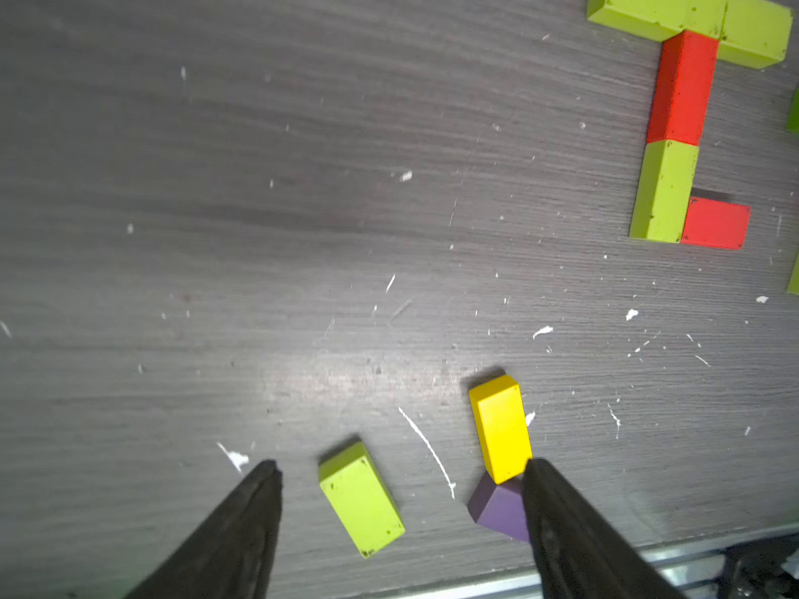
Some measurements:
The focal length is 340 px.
Input: My fingers vs the red block located at (687, 66): how far apart, left to right? A rough figure will do.
Output: Right: 7 inches.
Input: left or right of the gripper, the lime green block located at (352, 485)?
Output: Left.
Input: Along the gripper's forward direction, how far do the fingertips have left to the longer lime block located at (670, 158)? A rough figure will do.
Output: Approximately 6 inches.
Input: Teleop check: in the wrist view, should I jog up or down to line up with the red block located at (687, 66), and how far? A rough figure will do.
Output: Up: 4 inches.
Input: to point at the longer lime block located at (670, 158) how must the gripper move in left right and up down
A rough figure will do.
Output: Right: 7 inches; up: 2 inches.
Input: how far in front of the tool tip is the red block located at (687, 66), along the approach
A rough figure will do.
Output: Approximately 7 inches.
Input: camera image wise should i go up or down to be aiming at the lime green block located at (352, 485)
Output: Down.
